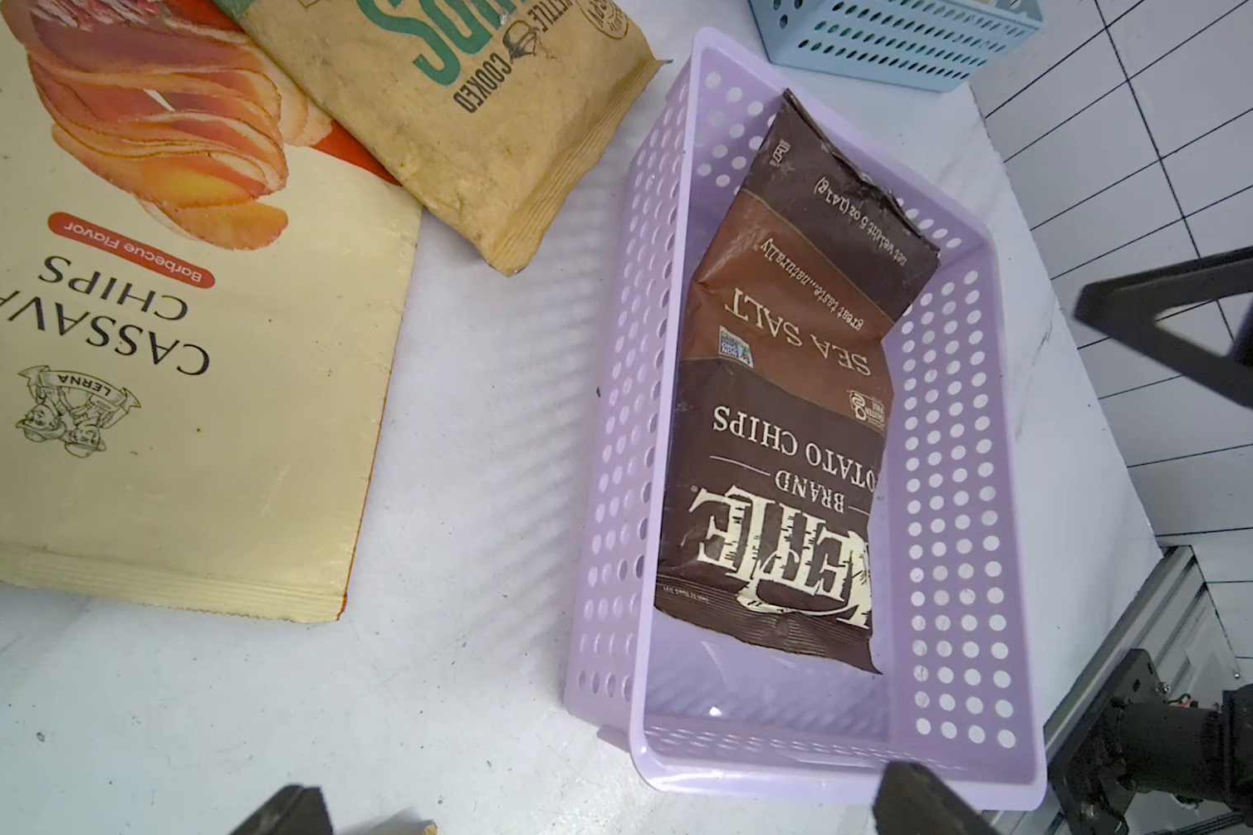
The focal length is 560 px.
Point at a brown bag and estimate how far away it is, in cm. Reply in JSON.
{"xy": [817, 265], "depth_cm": 32.1}
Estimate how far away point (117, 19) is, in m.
0.221
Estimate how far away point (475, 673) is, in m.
0.250
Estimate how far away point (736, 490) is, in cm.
28.1
